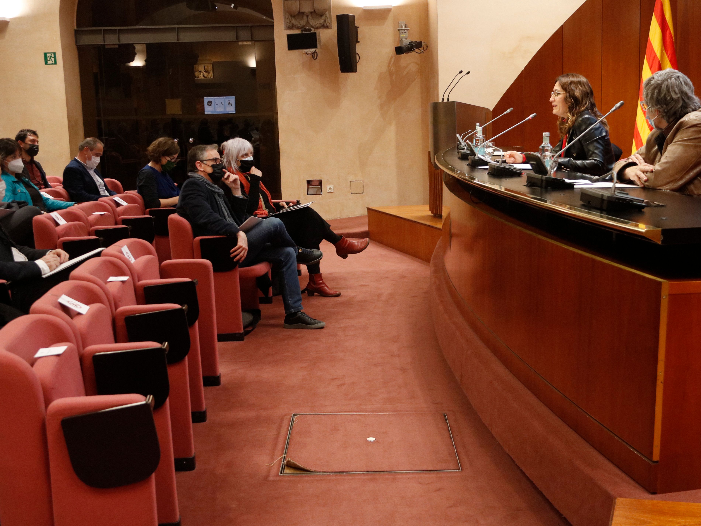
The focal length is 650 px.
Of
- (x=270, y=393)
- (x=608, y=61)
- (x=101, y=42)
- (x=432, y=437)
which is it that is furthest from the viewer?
(x=101, y=42)

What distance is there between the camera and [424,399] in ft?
9.41

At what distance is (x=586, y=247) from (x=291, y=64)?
7078 millimetres

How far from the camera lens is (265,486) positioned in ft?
7.13

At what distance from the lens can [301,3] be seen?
8.04 meters

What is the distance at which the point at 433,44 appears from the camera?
7847mm

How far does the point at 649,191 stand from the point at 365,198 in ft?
21.5

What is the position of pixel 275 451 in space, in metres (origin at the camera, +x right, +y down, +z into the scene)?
(-0.28, 0.70, 2.41)

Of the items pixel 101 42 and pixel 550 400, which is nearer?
pixel 550 400

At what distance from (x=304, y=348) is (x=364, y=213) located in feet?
17.8

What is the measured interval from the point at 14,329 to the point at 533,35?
282 inches

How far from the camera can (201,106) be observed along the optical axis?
8.91 meters

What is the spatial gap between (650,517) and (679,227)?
0.63 metres

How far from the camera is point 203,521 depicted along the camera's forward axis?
1.97 metres

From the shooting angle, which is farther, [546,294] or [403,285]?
[403,285]

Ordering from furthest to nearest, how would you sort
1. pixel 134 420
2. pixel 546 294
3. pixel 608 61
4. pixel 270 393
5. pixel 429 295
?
1. pixel 608 61
2. pixel 429 295
3. pixel 270 393
4. pixel 546 294
5. pixel 134 420

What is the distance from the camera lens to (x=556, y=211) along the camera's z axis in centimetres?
189

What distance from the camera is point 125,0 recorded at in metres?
8.76

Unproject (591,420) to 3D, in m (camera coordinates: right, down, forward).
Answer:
(0.66, 0.43, 1.78)

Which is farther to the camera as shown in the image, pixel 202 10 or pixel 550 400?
pixel 202 10

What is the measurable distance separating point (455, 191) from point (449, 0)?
4.64m

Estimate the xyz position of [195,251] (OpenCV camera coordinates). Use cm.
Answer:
(-87, -7, 369)

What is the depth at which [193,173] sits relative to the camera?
390 centimetres
